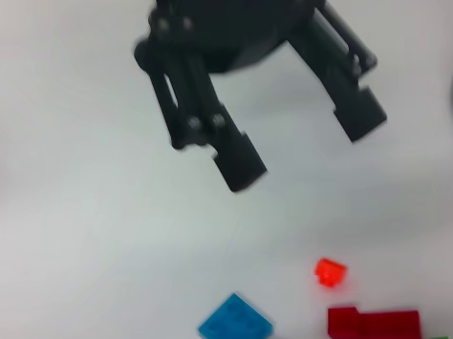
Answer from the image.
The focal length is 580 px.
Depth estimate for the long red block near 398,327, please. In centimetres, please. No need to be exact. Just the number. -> 32
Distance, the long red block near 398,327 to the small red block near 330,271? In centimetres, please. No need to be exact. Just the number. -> 5
